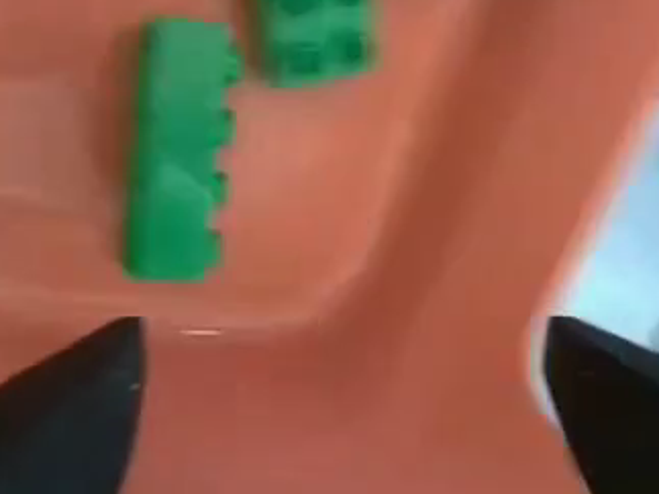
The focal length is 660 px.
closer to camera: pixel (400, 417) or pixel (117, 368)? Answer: Pixel (117, 368) is closer to the camera.
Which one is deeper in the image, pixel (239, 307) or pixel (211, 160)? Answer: Pixel (239, 307) is the more distant one.
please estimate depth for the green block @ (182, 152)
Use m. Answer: About 0.196 m from the camera.
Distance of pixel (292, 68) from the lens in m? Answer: Estimated at 0.199 m.
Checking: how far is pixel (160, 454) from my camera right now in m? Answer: Maybe 0.171 m.
